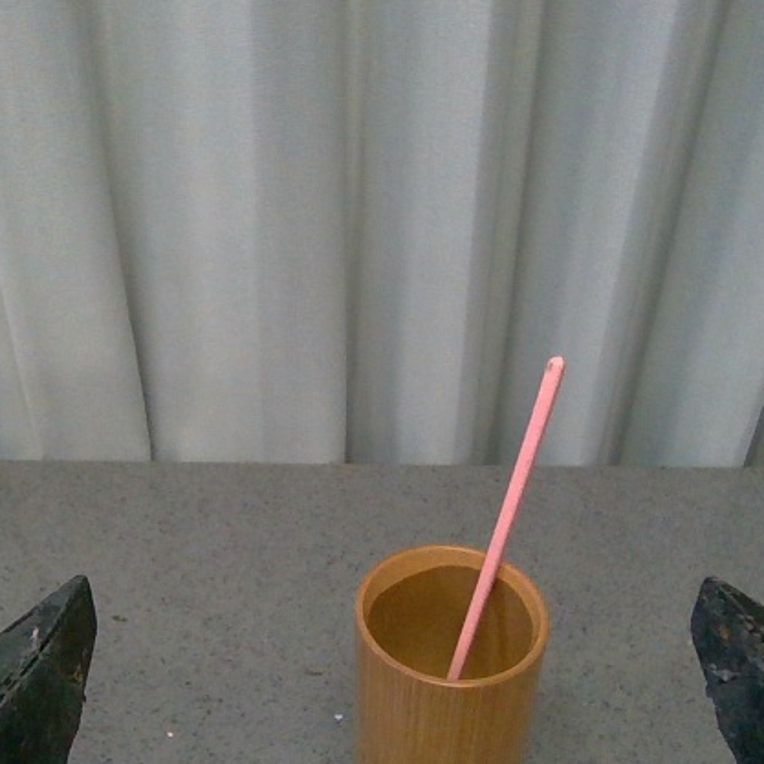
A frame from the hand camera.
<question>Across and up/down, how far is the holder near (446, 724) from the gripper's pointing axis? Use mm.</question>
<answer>Right: 41 millimetres, then down: 173 millimetres</answer>
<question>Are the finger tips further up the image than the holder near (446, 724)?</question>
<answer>Yes</answer>
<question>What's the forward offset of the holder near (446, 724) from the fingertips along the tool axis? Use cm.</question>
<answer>11.4 centimetres</answer>
